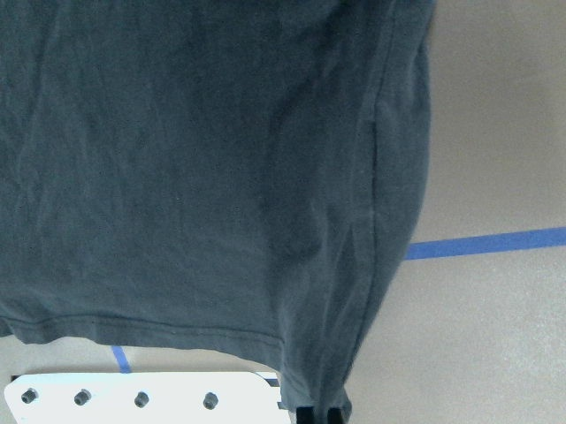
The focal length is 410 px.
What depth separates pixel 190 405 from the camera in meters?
0.30

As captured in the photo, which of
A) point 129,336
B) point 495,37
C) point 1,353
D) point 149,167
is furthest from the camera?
point 1,353

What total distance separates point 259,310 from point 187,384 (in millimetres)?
89

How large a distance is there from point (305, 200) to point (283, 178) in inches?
0.72

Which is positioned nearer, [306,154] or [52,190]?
[306,154]

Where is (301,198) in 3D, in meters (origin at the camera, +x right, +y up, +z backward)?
(0.010, 0.007, -0.239)

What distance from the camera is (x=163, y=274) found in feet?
0.92

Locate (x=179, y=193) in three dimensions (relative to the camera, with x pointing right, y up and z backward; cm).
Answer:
(-6.6, 1.1, -25.8)

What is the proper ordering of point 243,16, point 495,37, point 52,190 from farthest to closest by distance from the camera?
point 52,190
point 243,16
point 495,37

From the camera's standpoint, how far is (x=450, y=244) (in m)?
0.22

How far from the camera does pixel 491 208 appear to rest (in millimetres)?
212

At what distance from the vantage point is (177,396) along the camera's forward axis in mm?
304

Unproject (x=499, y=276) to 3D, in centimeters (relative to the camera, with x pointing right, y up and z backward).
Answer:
(11.7, -3.6, -22.2)

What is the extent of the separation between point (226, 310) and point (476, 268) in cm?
15.8

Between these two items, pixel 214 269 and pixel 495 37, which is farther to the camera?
pixel 214 269

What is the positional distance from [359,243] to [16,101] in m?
0.24

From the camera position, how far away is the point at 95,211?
278mm

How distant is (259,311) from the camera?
0.27 metres

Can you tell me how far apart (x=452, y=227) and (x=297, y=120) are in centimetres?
10.2

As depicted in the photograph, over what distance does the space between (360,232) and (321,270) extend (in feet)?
0.12

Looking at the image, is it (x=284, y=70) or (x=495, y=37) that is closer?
(x=495, y=37)

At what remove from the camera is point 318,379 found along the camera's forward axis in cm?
16.7

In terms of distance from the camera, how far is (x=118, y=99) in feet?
0.82
